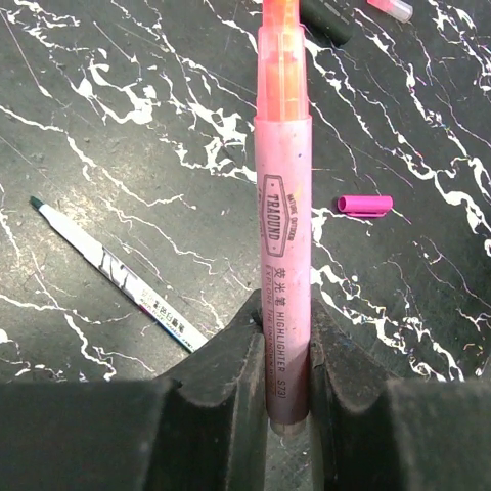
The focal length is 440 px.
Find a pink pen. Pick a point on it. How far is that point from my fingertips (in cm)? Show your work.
Where the fingertips would meet: pixel (287, 302), depth ≈ 14.9 cm
Pink pen: pixel (282, 120), depth ≈ 7.9 cm
Forward = object depth - fingertip depth = 7.9 - 14.9 = -7.0 cm
Right of the fingertips ≈ 0.0 cm
Down from the fingertips ≈ -4.1 cm
Total distance = √(forward² + right² + down²) = √((-7.0)² + 0.0² + (-4.1)²) = 8.1 cm
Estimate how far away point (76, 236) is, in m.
0.21
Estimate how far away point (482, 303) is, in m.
0.37
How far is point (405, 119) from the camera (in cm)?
35.4
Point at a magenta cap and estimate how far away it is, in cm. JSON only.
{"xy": [361, 207], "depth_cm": 30.5}
